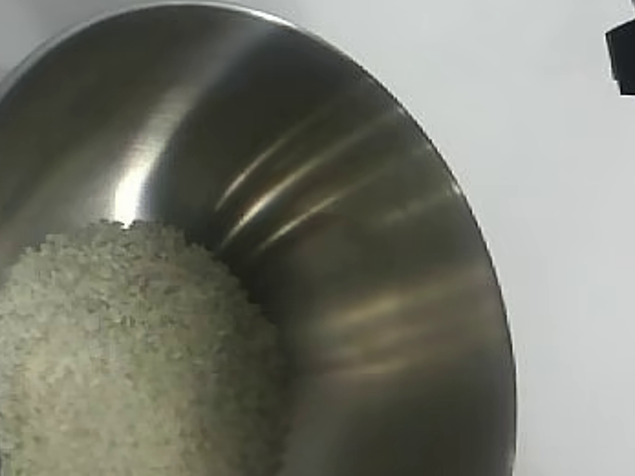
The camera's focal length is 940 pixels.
Query: Roughly how far is point (116, 425) from point (6, 233) in the actual scene, in inches?
Result: Approximately 3.2 in.
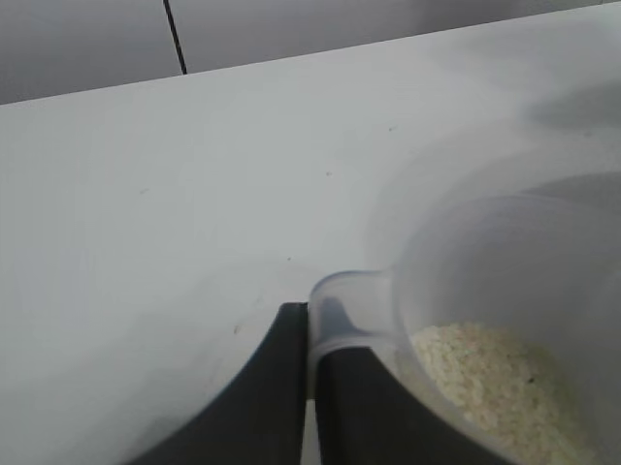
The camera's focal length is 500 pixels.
Query: Roughly how far is point (489, 14) from point (571, 160) in the actual scene, in inches?
Result: Approximately 10.7 in.
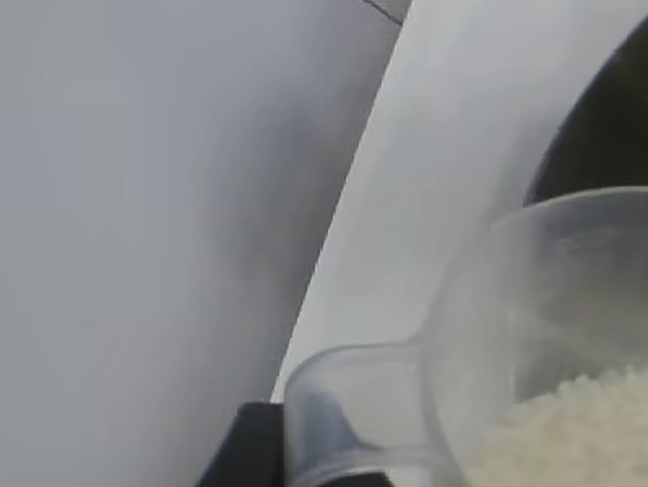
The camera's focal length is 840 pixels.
Query: Roughly how far is point (354, 208) from point (465, 127) in the actual scene, in inches?
Result: Approximately 2.9 in.
